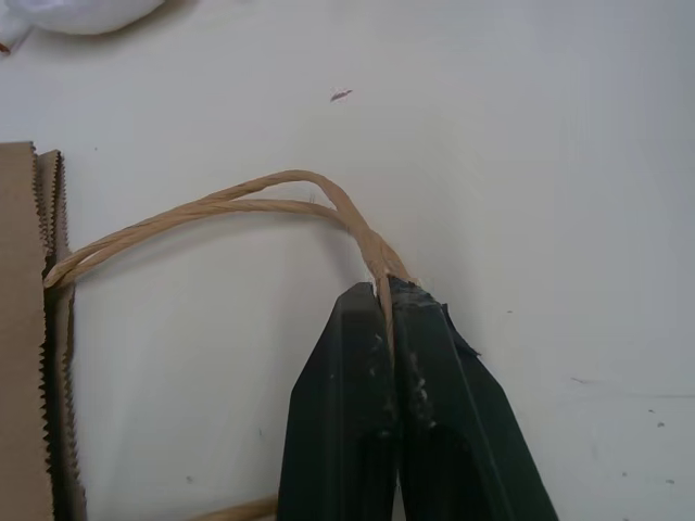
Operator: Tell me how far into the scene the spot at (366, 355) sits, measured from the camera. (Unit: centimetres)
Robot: 6.6 centimetres
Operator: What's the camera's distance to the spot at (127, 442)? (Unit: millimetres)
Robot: 94 millimetres
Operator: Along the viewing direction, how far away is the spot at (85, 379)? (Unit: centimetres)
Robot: 10.3 centimetres
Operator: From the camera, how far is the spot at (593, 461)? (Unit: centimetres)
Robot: 8.2 centimetres
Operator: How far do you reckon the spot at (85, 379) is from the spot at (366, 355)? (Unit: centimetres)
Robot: 7.7 centimetres
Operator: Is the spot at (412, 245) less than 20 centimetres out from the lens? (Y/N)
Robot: Y
